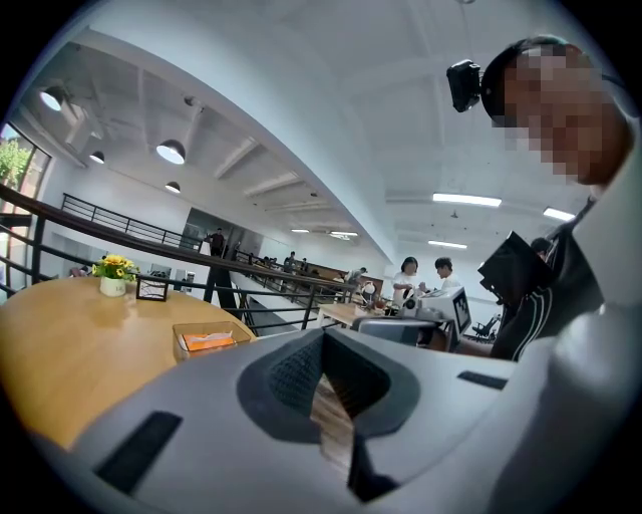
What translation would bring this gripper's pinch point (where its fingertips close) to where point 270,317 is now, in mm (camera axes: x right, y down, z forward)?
(-1328, 1528, 3502)

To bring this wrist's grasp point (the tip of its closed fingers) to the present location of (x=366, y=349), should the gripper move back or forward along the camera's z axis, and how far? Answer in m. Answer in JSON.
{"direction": "back", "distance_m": 0.038}

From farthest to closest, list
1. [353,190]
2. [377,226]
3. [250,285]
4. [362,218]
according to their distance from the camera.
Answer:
[250,285]
[377,226]
[362,218]
[353,190]

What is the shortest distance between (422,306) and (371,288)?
1532 mm

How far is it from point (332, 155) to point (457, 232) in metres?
4.18

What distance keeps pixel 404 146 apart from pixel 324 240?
4.32 meters

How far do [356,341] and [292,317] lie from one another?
12.006 feet

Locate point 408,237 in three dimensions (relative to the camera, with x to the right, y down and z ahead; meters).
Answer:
(2.881, -0.620, 4.612)

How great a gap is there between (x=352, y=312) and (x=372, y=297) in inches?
13.00

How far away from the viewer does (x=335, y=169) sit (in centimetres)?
162.0

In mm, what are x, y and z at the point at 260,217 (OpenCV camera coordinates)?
(-2493, -1570, 5782)

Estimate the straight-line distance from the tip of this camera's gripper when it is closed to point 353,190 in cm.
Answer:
220.2

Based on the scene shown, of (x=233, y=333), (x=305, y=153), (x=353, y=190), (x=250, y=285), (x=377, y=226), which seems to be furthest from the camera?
(x=250, y=285)

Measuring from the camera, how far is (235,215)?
16.480 ft

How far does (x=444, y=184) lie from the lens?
2280 millimetres

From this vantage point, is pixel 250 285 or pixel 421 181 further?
pixel 250 285

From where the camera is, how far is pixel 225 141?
8.546 ft

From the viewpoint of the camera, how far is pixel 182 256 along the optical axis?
0.74 m

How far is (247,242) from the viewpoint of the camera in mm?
5614

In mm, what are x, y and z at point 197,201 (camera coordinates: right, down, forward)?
(-4014, -1766, 3907)

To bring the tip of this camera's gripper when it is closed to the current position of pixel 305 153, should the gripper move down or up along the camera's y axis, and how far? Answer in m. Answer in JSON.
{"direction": "up", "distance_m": 0.994}

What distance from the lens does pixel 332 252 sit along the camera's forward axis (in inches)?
223.65

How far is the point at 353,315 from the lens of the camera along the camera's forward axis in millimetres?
1360

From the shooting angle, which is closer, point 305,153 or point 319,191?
point 305,153

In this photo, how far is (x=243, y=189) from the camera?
4843mm

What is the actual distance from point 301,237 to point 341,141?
452.0cm

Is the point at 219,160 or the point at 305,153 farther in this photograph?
the point at 219,160
